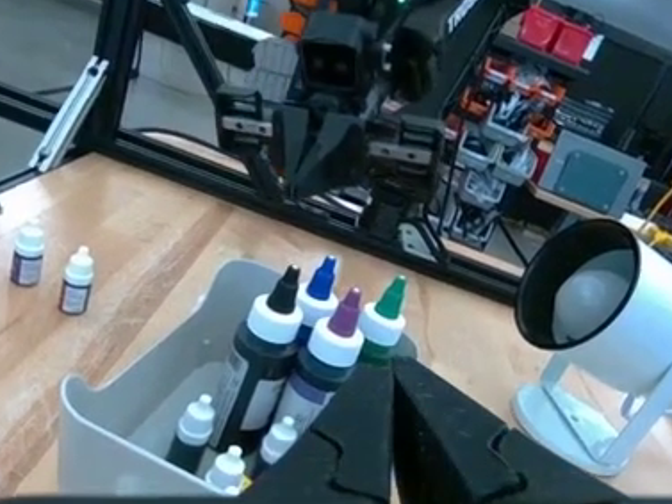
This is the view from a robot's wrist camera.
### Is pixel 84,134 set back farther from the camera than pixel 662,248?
no

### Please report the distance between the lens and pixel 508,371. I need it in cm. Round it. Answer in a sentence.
Seen from the camera, pixel 508,371 lies at a depth of 56 cm.

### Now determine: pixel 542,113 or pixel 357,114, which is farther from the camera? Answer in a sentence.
For pixel 542,113 versus pixel 357,114, the deeper object is pixel 542,113.

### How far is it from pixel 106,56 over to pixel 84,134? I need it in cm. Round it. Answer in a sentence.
Measured in 3D, the distance from pixel 106,56 to pixel 84,134 is 9 cm.

